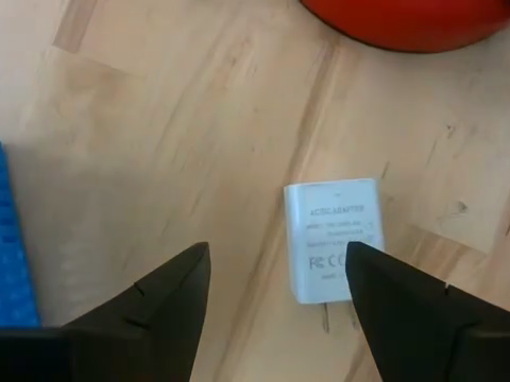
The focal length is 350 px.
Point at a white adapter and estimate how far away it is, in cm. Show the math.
Position in the image: (333, 207)
Endpoints: (331, 182), (339, 300)
Size in the image = sqrt((339 - 331)^2 + (300 - 182)^2) = 118 px
Real size ≈ 4.7 cm
Distance = focal length * real size / size in the image = 350 * 4.7 / 118 = 13.9 cm
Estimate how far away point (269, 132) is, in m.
0.15
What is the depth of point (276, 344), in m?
0.15
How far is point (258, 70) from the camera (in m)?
0.15
